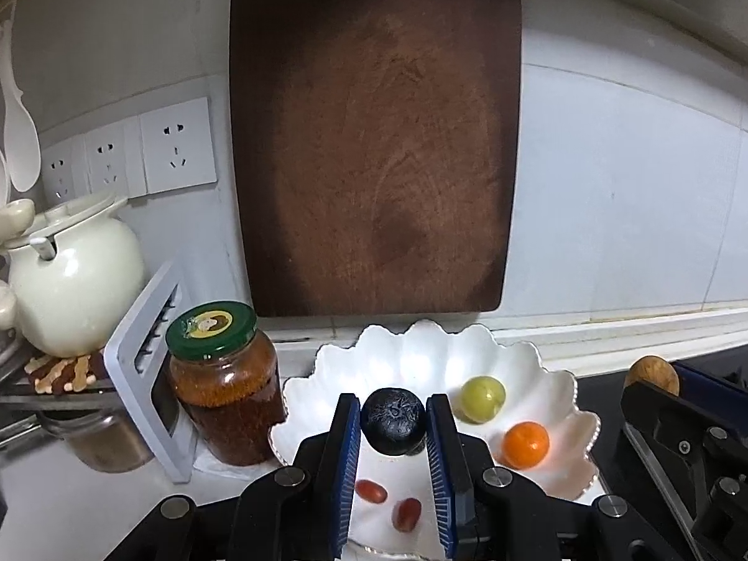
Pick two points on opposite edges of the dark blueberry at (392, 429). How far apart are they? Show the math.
True size ≈ 2.1 cm
Edges: (392, 388), (392, 455)
Size in pixels = 455 − 388 = 67 px
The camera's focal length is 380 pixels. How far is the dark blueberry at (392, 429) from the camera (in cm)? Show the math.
Distance from the camera = focal length × true size / size in pixels = 380 × 2.1 / 67 = 11.9 cm
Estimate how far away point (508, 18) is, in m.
0.264
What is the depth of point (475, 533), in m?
0.066
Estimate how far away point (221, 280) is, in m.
0.406
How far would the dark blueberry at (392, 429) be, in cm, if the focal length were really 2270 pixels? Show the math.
Distance from the camera = focal length × true size / size in pixels = 2270 × 2.1 / 67 = 71.1 cm
